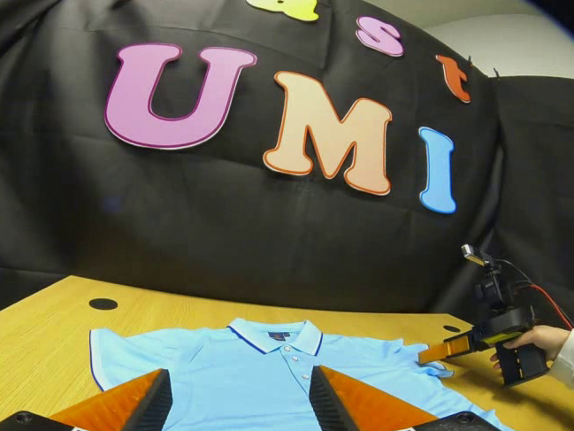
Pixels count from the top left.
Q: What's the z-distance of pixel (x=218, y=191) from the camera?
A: approx. 58.6 centimeters
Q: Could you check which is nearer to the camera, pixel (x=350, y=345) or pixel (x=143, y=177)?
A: pixel (x=350, y=345)
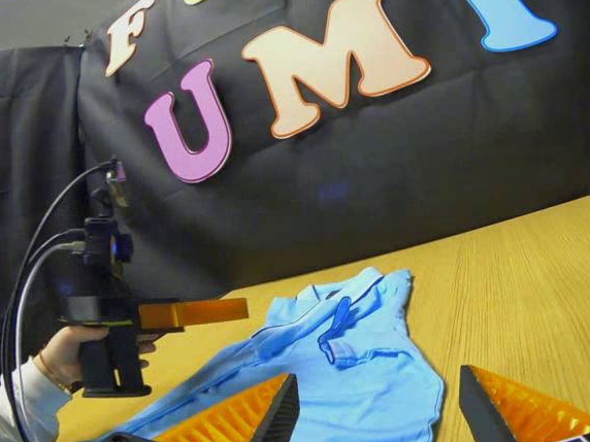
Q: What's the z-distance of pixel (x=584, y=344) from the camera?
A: approx. 16.3 centimeters
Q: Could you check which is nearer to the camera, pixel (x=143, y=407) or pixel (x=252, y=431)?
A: pixel (x=252, y=431)
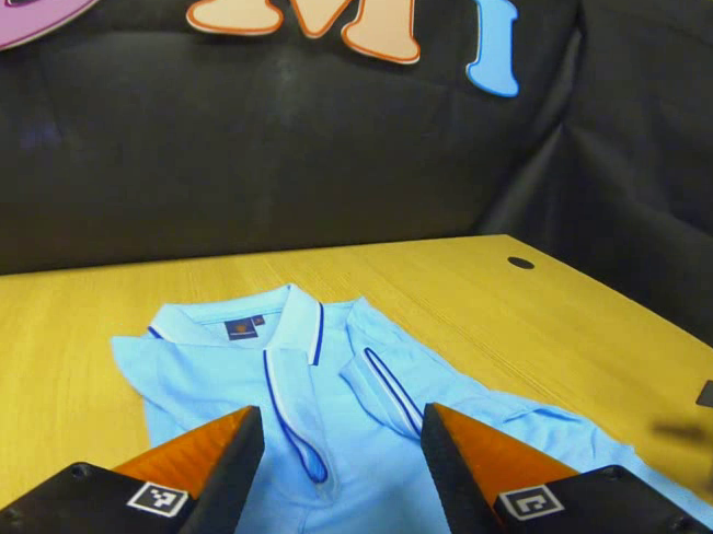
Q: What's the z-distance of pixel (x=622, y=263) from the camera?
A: approx. 68.3 centimeters
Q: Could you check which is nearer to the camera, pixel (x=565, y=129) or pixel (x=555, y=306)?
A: pixel (x=555, y=306)
